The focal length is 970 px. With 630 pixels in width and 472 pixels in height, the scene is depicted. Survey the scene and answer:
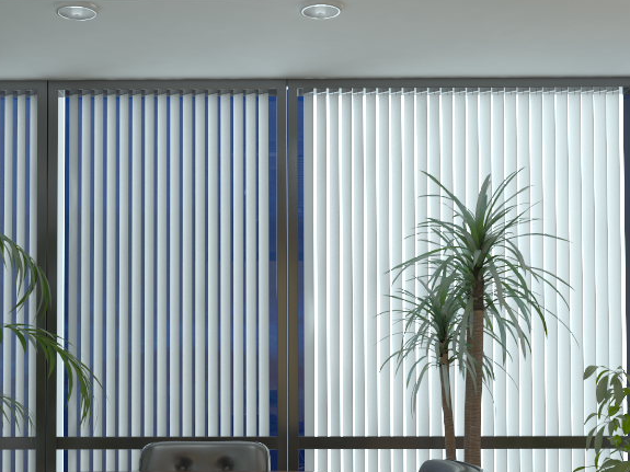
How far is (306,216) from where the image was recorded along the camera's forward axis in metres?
6.24

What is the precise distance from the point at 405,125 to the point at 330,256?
3.21 feet

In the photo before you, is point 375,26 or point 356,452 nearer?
point 375,26

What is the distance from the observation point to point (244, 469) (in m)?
4.66

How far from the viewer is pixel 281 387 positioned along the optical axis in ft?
19.6

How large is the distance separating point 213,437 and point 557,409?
7.16ft

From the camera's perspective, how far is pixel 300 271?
623 centimetres

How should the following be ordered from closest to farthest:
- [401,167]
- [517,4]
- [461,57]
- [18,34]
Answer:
[517,4] < [18,34] < [461,57] < [401,167]

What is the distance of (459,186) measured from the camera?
20.6 feet

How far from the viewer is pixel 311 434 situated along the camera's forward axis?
6.05 m

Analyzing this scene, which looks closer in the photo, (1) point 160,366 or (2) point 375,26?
(2) point 375,26

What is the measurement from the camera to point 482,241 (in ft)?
17.4

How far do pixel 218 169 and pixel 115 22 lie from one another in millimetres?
1392

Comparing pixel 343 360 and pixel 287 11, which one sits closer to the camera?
pixel 287 11

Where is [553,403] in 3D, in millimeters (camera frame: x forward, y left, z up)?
(6108, -1516, -1064)

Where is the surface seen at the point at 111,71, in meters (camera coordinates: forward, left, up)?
(6.04, 1.26, 1.01)

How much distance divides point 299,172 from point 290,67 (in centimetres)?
69

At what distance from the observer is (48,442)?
5.91 metres

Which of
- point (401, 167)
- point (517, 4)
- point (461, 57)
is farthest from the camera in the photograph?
point (401, 167)

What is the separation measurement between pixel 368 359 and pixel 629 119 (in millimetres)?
2251

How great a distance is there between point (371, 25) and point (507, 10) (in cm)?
71

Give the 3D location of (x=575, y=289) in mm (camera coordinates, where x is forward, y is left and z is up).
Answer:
(6210, -1663, -346)

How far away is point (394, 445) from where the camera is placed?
19.6 ft
